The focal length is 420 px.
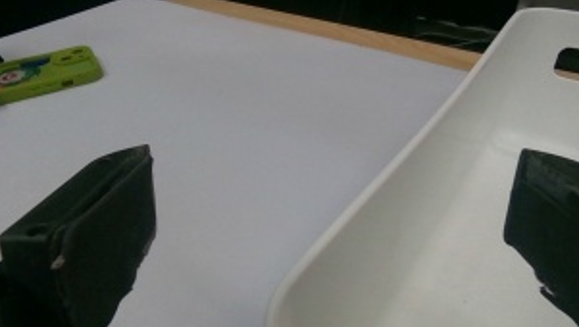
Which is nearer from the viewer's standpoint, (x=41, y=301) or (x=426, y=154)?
(x=41, y=301)

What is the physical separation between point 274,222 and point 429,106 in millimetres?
180

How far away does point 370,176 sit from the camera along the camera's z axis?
281mm

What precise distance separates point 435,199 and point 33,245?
0.189 meters

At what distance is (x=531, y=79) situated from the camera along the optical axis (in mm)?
279

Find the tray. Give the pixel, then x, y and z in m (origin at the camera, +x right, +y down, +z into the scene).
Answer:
(458, 204), at (0.102, 0.025, 0.253)

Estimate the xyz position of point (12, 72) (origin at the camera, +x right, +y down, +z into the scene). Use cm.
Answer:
(-27.6, -9.1, 40.8)

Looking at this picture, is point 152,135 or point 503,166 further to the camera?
point 152,135

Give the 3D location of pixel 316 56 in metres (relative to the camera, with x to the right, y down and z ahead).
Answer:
(0.028, -0.113, 0.437)

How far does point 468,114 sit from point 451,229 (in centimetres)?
6.9

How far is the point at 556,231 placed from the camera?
0.078m

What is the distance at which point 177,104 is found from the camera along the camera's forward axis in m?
0.367

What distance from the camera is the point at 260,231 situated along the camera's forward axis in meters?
0.246

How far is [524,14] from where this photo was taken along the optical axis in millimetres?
253

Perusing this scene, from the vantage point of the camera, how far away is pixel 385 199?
0.468 feet

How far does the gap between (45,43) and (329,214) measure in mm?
434

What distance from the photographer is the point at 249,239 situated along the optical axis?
242 millimetres

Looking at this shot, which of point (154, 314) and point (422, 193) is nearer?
point (422, 193)
